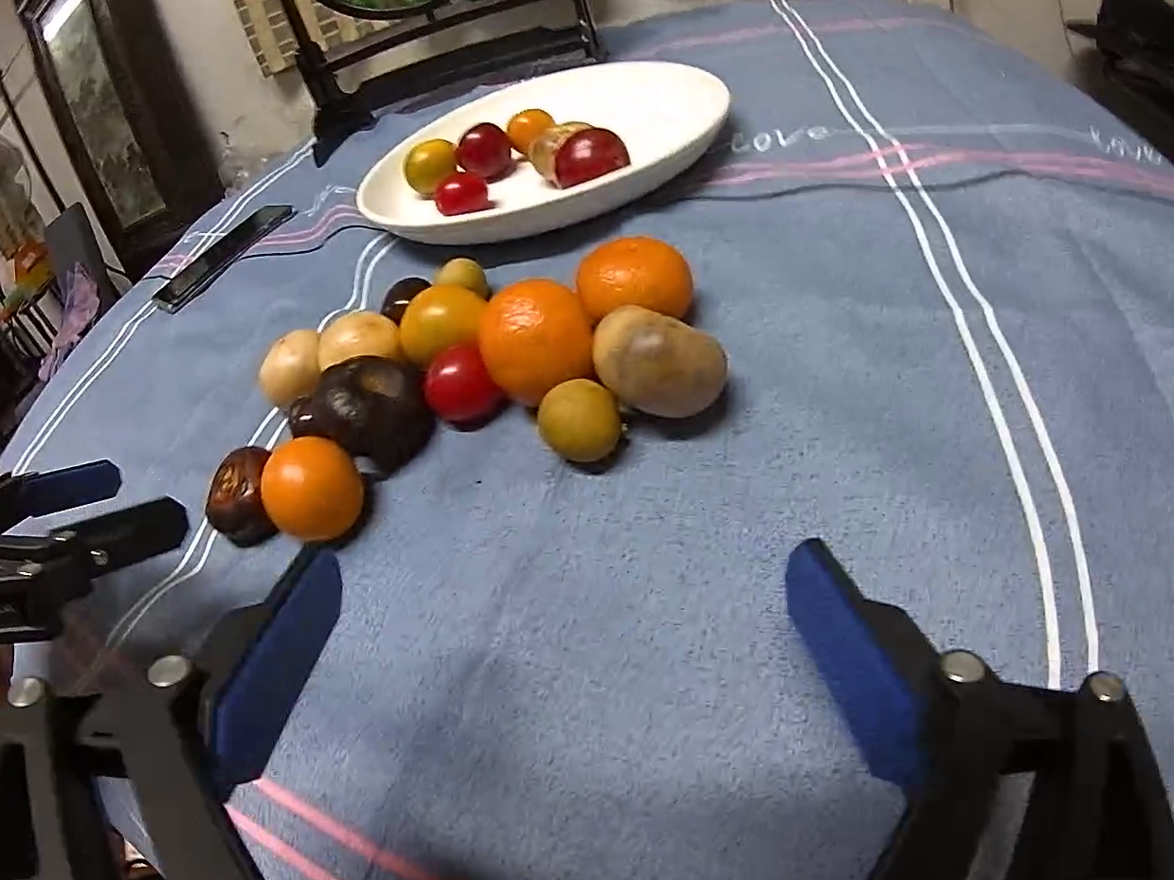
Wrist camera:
Q1. Does a 5 cm opening suffice to grasp the small yellow fruit at x=577, y=412 across its width? Answer yes or no.
A1. Yes

Q2. what depth is the phone at x=204, y=271 at
A2. 45.1 cm

Q3. Which is further into the scene, the white oval plate or the small yellow fruit at x=577, y=412?
A3. The white oval plate

Q4. What's the camera depth reading for the small orange at x=535, y=331?
A4. 19.2 cm

